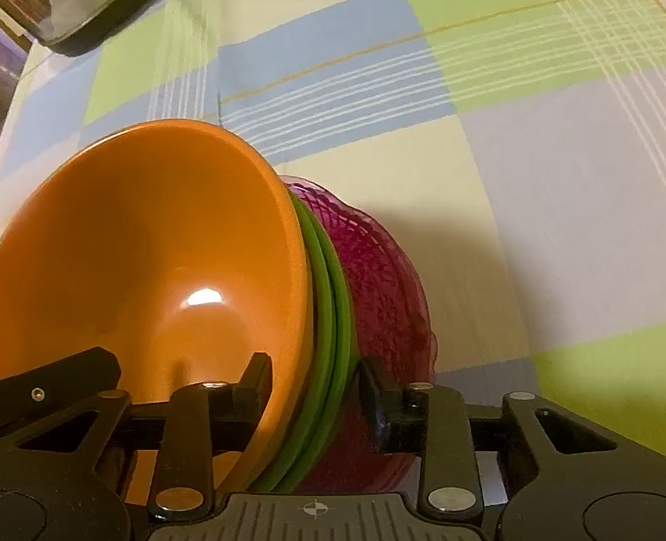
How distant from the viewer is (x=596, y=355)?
0.191 metres

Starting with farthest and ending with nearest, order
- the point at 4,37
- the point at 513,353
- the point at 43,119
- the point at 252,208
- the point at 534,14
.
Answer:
the point at 4,37, the point at 43,119, the point at 534,14, the point at 513,353, the point at 252,208

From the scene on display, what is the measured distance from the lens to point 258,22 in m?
0.371

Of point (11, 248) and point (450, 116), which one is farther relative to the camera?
point (450, 116)

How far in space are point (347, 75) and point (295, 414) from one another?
0.266 metres

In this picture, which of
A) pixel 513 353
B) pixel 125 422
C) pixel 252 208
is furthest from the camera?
pixel 513 353

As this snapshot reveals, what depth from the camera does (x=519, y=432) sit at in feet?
0.251

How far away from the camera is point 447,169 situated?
0.832 feet

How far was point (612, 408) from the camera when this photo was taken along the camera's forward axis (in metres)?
0.180

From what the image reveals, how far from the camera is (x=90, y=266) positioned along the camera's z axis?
171 millimetres

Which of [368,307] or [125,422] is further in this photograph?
[368,307]

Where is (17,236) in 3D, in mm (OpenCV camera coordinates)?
(-122, -12, 150)

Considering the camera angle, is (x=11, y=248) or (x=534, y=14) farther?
(x=534, y=14)

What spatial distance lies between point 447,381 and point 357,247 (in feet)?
0.265

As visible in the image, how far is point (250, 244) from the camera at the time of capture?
6.29 inches

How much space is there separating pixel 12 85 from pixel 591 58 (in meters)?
2.228

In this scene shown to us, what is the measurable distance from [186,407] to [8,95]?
2.324 metres

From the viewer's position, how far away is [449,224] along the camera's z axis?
24.3cm

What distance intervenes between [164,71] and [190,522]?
0.442 meters

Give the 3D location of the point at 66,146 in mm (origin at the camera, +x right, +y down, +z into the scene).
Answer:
(-289, -133, 433)

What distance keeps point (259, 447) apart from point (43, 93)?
0.635m

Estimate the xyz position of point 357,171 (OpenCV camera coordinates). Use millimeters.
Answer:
(15, -60, 278)

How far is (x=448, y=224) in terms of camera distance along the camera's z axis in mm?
242
